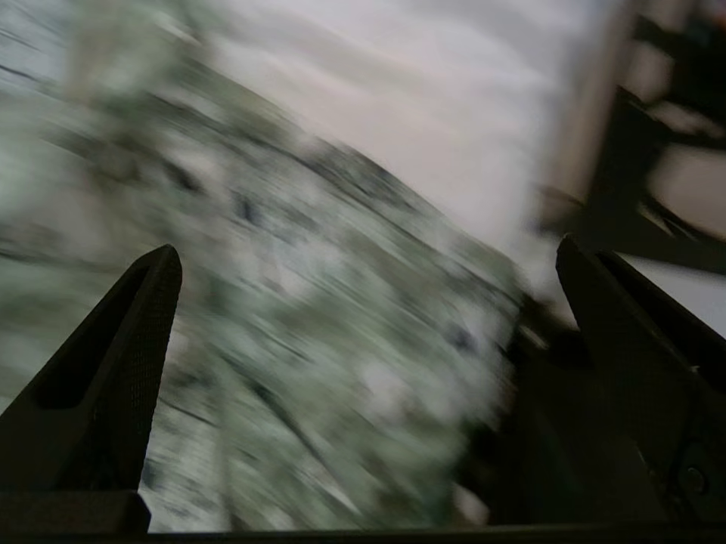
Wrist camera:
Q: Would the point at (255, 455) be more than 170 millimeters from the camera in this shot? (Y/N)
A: Y
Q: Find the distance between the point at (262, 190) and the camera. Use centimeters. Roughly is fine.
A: 31
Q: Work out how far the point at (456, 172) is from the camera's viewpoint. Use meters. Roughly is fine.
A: 0.34
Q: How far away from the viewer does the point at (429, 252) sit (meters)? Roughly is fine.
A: 0.33
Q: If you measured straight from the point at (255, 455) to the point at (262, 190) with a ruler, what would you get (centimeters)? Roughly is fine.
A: 17
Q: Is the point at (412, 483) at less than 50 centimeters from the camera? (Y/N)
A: Y
